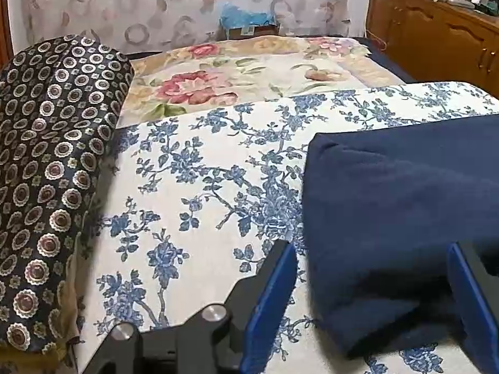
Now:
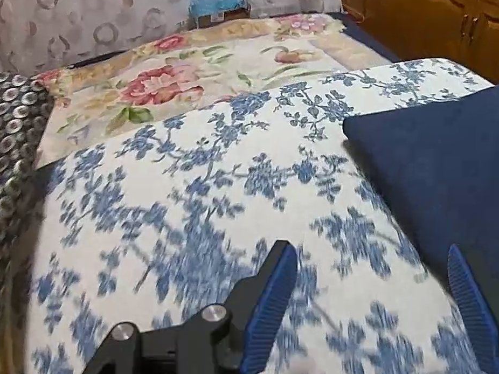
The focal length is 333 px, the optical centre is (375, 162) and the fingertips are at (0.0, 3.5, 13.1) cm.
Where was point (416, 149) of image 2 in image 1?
[439, 160]
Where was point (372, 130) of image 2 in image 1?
[401, 140]
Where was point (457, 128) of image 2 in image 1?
[479, 144]
